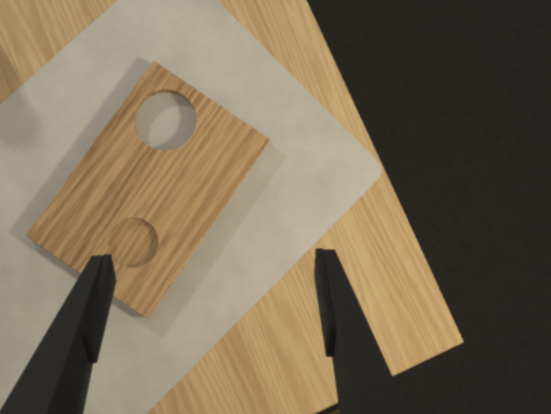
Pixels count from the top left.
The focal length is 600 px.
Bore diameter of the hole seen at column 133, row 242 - 0.041 m
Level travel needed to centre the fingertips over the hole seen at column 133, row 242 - 0.068 m
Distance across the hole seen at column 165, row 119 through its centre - 0.053 m
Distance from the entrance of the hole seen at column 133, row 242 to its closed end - 0.005 m
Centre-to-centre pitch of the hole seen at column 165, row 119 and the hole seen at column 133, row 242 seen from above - 0.106 m
